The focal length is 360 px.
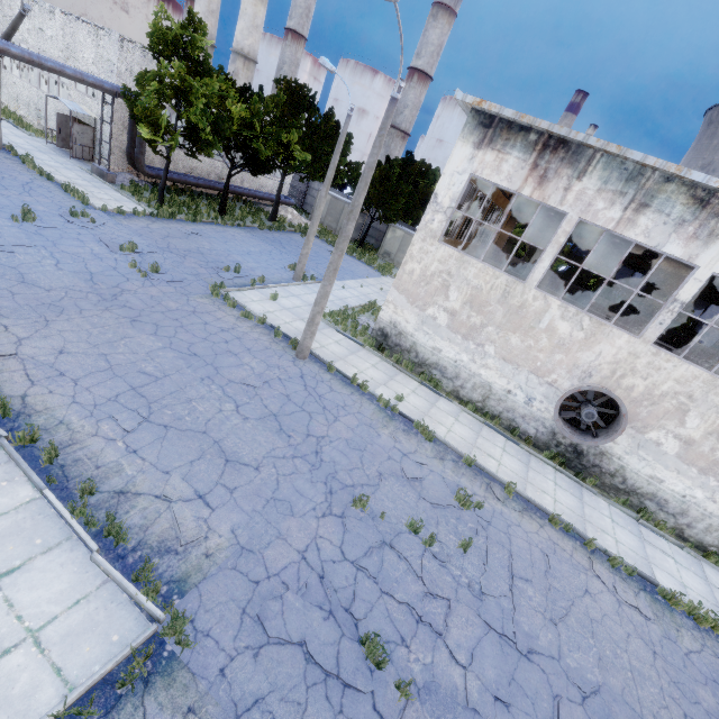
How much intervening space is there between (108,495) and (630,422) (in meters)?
15.5

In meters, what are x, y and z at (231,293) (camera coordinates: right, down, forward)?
(-5.64, -2.91, 15.91)

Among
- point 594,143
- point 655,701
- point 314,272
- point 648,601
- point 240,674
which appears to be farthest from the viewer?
point 314,272

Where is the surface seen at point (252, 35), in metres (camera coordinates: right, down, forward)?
(-11.51, -34.77, 38.56)

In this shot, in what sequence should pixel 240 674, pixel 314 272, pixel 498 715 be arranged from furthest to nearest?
1. pixel 314 272
2. pixel 498 715
3. pixel 240 674

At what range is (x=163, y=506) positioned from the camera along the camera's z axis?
681 centimetres

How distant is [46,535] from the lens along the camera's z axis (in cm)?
571

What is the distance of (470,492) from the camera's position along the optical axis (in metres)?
10.6

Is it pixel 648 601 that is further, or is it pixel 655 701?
pixel 648 601

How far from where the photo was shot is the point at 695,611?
9.52 m

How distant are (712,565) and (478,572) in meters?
10.0

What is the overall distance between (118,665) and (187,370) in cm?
698

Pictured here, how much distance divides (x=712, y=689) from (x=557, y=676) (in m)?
4.40

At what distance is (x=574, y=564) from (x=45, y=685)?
36.5ft

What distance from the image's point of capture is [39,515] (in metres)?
5.91

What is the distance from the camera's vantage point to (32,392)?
7.80 meters

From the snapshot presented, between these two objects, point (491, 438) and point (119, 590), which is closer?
point (119, 590)

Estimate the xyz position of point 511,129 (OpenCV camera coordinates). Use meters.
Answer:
(5.23, -7.90, 12.36)

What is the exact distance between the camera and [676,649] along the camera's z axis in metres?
8.57

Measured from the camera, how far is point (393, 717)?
5.43 metres

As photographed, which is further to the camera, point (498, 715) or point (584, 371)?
point (584, 371)

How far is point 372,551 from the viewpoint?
7656 millimetres

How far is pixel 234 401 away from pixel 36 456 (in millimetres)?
4227
